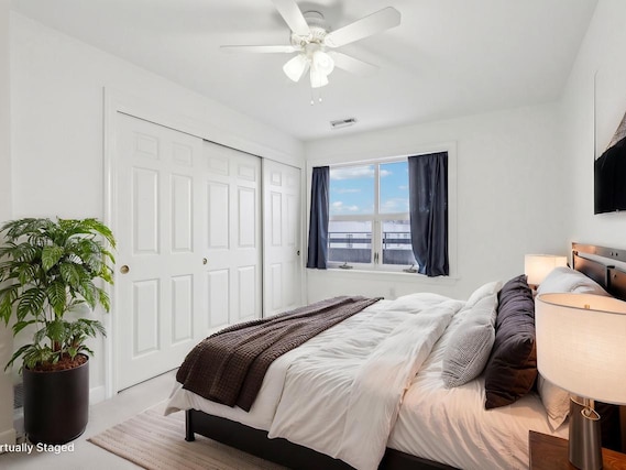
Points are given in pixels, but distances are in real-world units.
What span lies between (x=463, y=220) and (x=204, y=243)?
284cm

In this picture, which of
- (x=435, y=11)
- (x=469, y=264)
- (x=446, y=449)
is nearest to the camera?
(x=446, y=449)

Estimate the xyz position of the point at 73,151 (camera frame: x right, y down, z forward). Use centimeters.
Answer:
(-166, -58, 244)

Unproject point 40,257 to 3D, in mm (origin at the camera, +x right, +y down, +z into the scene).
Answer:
(-1534, 124, 1985)

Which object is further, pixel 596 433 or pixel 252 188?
pixel 252 188

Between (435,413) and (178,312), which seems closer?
(435,413)

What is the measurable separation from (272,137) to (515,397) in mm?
3721

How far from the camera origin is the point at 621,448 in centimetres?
117

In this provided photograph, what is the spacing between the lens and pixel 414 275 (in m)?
4.10

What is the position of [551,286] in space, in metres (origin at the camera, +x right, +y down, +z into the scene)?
(1.23, 0.27, 1.71)

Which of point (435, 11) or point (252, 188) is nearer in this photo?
point (435, 11)

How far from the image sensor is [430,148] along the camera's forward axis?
3.95 meters

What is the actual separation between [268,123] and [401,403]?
3500 mm

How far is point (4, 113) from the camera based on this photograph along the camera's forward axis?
2.02m

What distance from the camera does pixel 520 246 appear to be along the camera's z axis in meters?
3.52

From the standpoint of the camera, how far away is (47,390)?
6.43ft

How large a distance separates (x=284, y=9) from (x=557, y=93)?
9.22 feet

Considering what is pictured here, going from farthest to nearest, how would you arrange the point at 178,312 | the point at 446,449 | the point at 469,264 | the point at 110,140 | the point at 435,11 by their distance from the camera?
1. the point at 469,264
2. the point at 178,312
3. the point at 110,140
4. the point at 435,11
5. the point at 446,449

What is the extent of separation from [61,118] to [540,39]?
130 inches

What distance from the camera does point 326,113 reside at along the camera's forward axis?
3764 mm

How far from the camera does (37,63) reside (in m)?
2.27

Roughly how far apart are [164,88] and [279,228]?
2.09 m

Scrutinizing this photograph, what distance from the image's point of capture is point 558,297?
3.54 ft
